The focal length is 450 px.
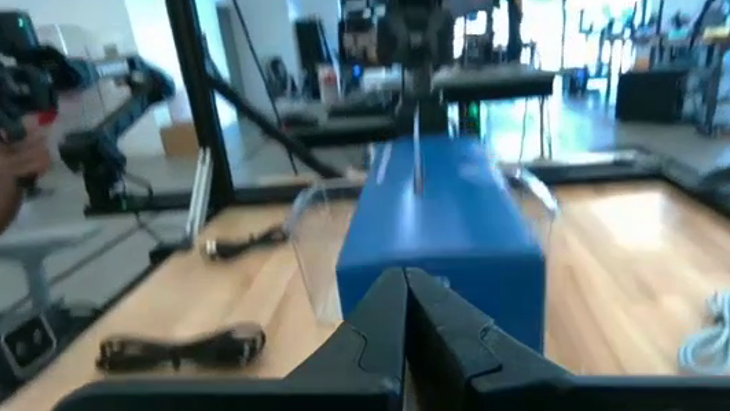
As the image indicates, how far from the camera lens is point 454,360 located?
65mm

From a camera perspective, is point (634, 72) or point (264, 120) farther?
point (634, 72)

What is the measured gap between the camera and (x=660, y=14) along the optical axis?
4.17m

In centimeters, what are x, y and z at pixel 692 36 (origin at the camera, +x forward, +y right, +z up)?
(403.8, 298.5, 154.2)

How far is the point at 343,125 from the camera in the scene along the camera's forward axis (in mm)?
1098

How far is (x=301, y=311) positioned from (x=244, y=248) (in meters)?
0.18

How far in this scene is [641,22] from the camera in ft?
14.00

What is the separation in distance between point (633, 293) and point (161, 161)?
192.65 inches

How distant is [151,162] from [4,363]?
15.484ft

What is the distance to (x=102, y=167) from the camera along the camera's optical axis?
2.585 ft

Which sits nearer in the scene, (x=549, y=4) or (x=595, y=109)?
(x=549, y=4)

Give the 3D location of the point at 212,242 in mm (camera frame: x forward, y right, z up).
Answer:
(595, -203, -50)

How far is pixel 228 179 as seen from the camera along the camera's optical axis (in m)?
0.77

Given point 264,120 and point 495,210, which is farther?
point 264,120

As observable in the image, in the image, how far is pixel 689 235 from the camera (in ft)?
1.67

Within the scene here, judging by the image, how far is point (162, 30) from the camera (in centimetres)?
476.7

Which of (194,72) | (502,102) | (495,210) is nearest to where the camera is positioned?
(495,210)

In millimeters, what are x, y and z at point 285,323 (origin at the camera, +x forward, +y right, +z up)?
(430, -77, -114)

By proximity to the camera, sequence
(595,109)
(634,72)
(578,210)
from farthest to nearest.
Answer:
1. (595,109)
2. (634,72)
3. (578,210)

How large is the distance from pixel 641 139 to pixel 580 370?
4.17 m

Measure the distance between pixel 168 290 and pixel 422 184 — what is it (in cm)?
42.7

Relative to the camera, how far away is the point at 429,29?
1.635 ft

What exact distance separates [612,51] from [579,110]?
0.71m
